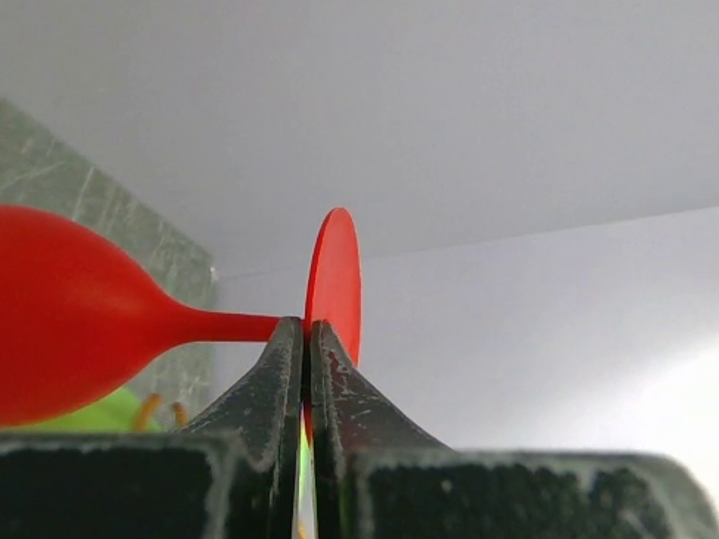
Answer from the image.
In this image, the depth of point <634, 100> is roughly 63 cm.
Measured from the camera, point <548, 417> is 83 cm away.
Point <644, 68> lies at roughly 58 cm from the camera.
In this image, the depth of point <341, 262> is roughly 18 cm.
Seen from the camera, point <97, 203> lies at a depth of 69 cm.
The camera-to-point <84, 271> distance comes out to 17 cm.
